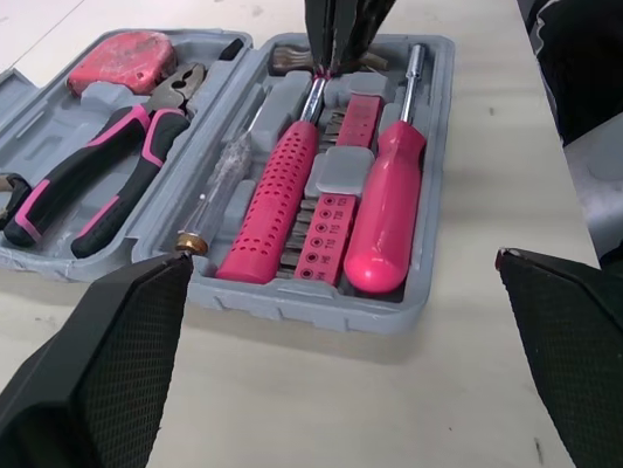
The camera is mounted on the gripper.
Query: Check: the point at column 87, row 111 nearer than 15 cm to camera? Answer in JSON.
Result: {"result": false}
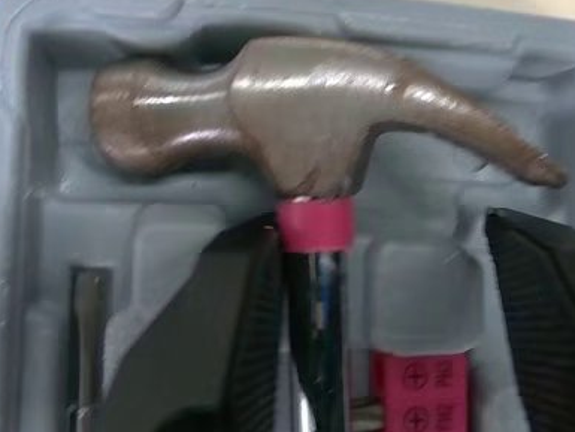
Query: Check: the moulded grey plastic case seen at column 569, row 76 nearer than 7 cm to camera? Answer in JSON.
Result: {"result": false}
